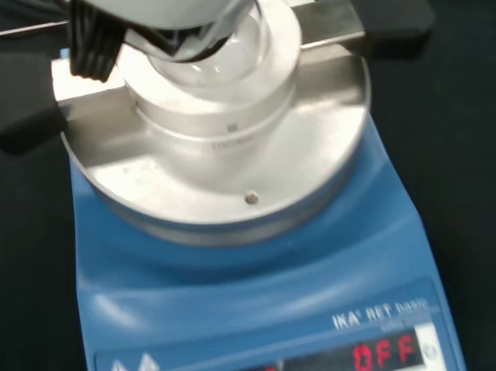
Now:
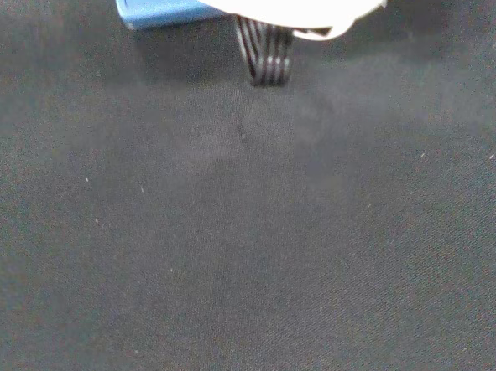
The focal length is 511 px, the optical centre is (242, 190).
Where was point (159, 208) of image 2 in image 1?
out of view
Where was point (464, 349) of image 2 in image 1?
out of view
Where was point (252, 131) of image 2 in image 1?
out of view
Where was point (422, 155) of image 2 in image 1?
out of view
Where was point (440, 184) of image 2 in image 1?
out of view
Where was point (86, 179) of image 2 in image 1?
out of view
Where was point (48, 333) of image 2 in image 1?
out of view
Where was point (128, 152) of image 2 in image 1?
out of view
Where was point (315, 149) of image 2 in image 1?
out of view
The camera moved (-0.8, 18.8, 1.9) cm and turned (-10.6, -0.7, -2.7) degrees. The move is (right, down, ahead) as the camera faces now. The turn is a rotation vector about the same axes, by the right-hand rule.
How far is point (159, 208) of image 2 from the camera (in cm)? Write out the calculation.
In image 1: out of view, so can't triangulate
Estimated depth ~ 21.6 cm
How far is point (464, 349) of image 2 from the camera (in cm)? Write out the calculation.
In image 1: out of view, so can't triangulate
Estimated depth ~ 20.2 cm
